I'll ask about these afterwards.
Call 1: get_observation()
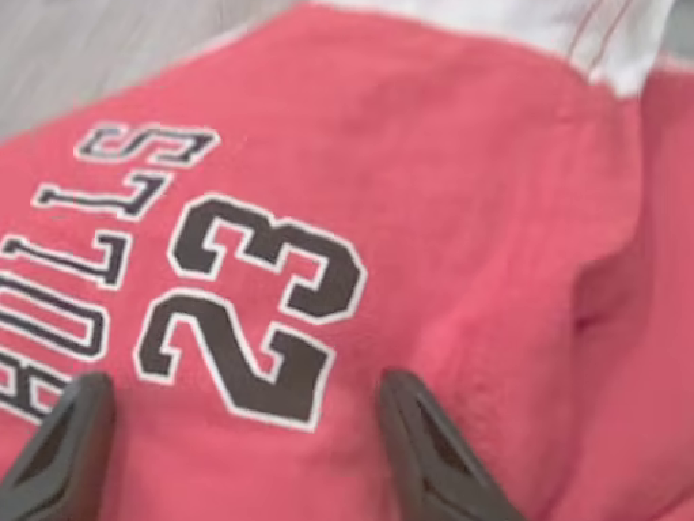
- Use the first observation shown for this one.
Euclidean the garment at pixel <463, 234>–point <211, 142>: 2 inches
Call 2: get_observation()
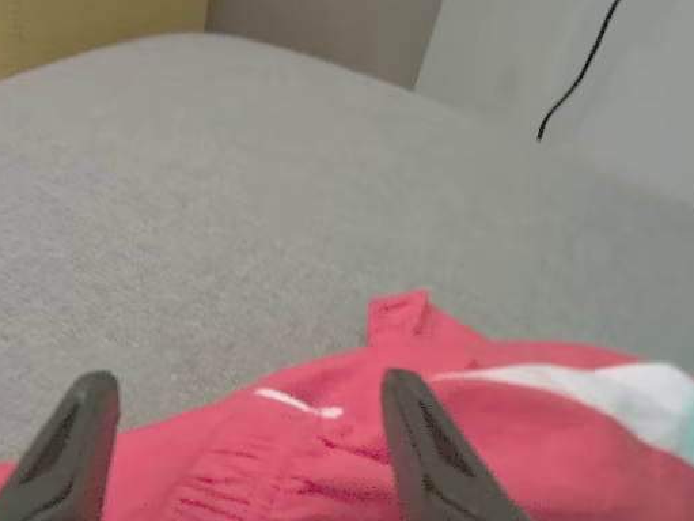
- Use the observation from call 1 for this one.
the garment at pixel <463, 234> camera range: 5 inches
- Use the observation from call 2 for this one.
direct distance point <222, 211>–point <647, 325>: 8 inches
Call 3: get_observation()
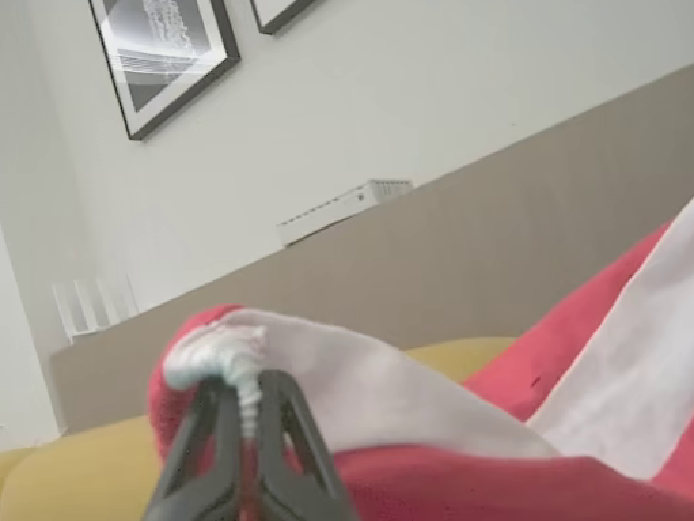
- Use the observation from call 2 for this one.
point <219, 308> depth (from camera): 10 inches
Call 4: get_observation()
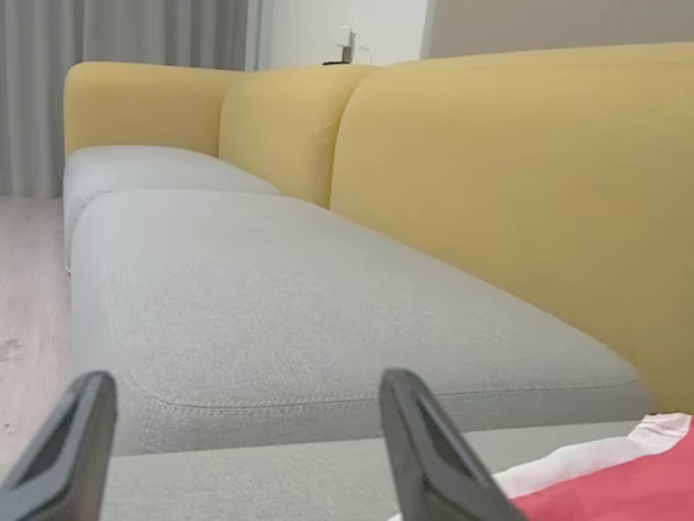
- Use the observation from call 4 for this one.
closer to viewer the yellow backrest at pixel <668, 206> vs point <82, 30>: the yellow backrest at pixel <668, 206>
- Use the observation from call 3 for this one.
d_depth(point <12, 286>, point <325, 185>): 11 inches
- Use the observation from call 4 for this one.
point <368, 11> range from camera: 88 inches
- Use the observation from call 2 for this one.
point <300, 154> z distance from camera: 15 inches
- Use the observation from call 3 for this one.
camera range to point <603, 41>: 42 inches
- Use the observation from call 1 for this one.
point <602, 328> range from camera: 5 inches
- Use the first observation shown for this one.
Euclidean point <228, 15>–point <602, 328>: 47 inches
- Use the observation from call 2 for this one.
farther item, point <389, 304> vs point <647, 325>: point <647, 325>
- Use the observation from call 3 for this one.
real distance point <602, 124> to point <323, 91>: 26 inches
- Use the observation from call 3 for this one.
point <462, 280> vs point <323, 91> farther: point <323, 91>
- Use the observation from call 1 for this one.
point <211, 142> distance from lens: 5 inches
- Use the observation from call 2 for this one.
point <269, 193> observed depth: 13 inches
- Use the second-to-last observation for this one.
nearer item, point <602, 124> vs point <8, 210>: point <602, 124>
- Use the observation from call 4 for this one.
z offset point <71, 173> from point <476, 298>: 50 inches
